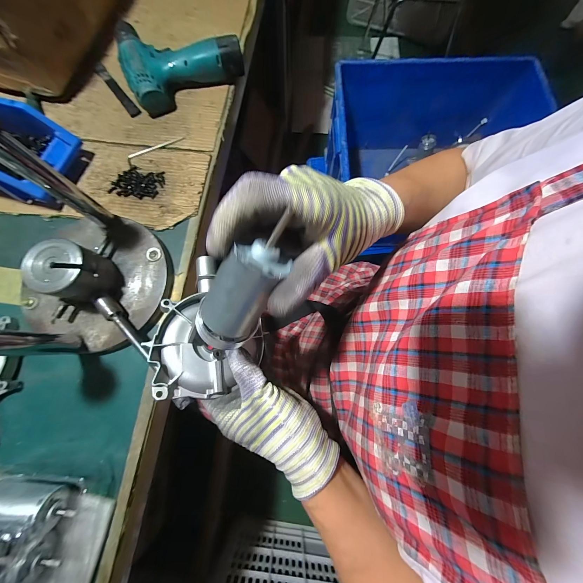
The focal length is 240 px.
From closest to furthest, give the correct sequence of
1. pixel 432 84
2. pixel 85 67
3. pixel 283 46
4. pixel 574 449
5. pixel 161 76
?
pixel 574 449, pixel 161 76, pixel 85 67, pixel 432 84, pixel 283 46

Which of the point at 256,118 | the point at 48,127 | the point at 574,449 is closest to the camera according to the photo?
the point at 574,449

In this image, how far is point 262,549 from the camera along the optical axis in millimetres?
722

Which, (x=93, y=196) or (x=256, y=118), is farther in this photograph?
(x=256, y=118)

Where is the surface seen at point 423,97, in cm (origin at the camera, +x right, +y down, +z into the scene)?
(39.4, -58.1, 73.2)

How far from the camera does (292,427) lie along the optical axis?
0.218 metres

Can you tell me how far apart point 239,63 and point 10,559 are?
0.688m

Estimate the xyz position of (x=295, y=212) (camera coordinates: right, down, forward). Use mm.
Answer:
(2, -46, 141)

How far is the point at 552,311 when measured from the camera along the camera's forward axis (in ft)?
0.405

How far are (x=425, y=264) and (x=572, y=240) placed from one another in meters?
0.079

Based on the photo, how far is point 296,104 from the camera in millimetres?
1234

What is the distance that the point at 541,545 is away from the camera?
4.02 inches

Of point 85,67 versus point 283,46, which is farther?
point 283,46

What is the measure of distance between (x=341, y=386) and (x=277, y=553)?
0.815m

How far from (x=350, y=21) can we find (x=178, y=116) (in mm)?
1802

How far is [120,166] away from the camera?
40.1cm

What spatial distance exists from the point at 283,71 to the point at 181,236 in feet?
3.713

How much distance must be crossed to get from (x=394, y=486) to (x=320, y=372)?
18.2 cm

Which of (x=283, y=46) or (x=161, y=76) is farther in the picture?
(x=283, y=46)

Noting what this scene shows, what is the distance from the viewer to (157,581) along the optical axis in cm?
73.1

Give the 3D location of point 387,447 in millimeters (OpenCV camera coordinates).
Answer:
(68, 111, 173)

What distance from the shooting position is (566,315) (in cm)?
11.9

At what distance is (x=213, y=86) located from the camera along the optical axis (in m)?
0.449
